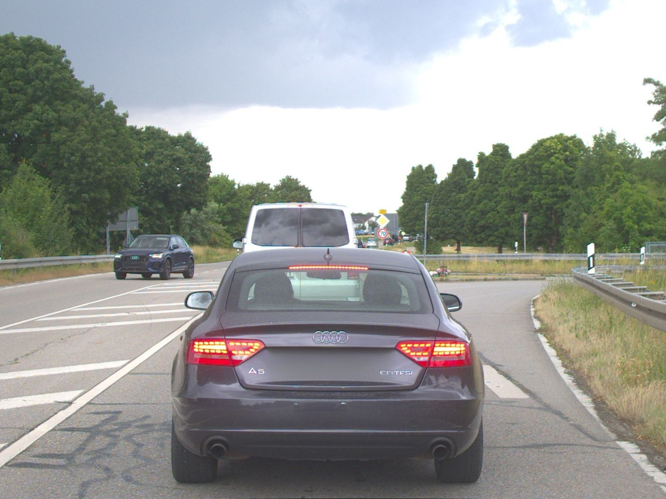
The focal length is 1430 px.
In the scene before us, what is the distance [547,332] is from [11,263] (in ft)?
85.2

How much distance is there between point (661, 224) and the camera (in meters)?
71.6

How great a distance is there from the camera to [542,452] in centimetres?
995

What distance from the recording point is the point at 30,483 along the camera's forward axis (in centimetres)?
855

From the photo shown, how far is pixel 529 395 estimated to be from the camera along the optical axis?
13422 mm

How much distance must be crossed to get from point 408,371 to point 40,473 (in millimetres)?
2718

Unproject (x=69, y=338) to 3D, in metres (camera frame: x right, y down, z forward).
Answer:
(-3.69, 1.25, 20.04)

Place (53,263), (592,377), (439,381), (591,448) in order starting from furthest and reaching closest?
(53,263)
(592,377)
(591,448)
(439,381)

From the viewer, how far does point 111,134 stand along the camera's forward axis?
2891 inches

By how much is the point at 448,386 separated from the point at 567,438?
335 centimetres

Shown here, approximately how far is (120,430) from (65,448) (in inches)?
35.6

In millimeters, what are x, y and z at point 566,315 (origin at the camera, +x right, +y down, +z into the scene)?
(4057, 1136, 24718)

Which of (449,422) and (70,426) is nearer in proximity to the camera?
(449,422)

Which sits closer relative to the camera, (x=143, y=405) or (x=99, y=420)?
(x=99, y=420)

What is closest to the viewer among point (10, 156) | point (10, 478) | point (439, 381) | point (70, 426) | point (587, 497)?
point (439, 381)

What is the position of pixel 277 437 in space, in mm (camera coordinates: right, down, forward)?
(-293, 975, 7456)

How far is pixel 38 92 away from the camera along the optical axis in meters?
73.5

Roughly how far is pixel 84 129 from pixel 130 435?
63553mm

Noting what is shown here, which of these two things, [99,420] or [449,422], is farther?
[99,420]

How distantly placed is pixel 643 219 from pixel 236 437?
217ft

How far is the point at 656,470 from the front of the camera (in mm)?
9144

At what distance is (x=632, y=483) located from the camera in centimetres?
865

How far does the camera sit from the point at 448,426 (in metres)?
7.48
